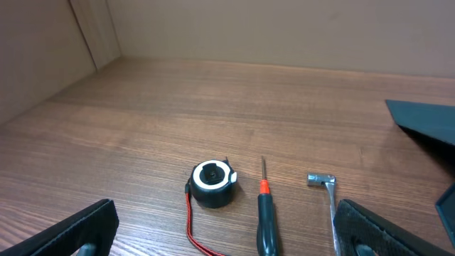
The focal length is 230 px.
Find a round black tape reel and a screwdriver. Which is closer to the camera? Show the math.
Round black tape reel: at (214, 176), depth ≈ 27.3 cm
Screwdriver: at (267, 237), depth ≈ 22.4 cm
Depths: 22.4 < 27.3
Closer to the camera: screwdriver
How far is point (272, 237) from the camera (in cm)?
22.4
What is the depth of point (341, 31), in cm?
51.5
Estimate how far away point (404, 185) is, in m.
0.289
